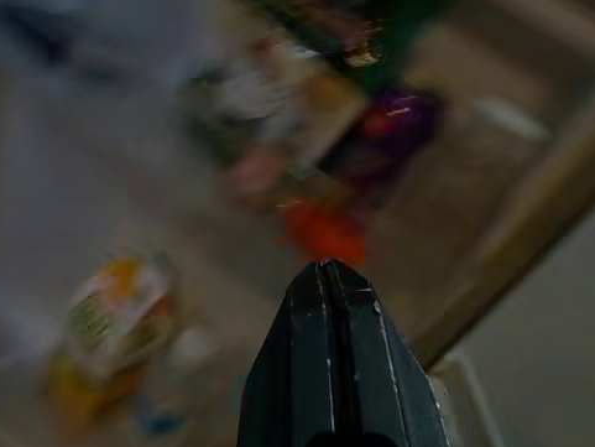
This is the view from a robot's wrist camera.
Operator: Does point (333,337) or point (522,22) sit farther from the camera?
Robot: point (522,22)
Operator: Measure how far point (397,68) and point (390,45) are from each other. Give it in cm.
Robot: 1.4
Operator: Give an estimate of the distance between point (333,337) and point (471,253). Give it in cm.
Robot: 27.2
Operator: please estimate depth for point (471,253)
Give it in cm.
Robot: 33.2
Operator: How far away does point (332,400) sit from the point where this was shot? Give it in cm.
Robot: 7.3
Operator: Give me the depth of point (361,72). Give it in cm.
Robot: 28.8
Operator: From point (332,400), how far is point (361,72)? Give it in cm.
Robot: 24.6
